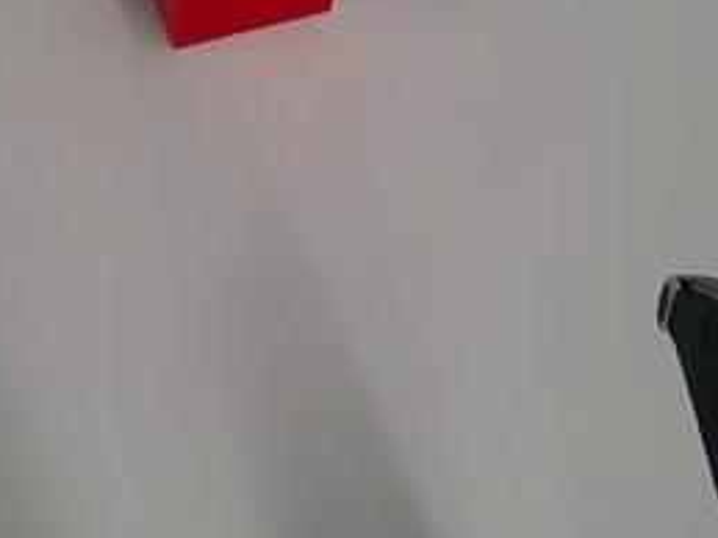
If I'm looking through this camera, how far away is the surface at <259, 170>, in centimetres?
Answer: approximately 18.2 centimetres
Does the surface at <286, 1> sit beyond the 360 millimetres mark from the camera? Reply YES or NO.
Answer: NO
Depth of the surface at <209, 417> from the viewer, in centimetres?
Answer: approximately 15.9 centimetres
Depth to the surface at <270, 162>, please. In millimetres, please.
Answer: approximately 183 millimetres
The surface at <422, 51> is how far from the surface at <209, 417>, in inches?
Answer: approximately 3.2 inches
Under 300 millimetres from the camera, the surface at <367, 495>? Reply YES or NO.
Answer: YES
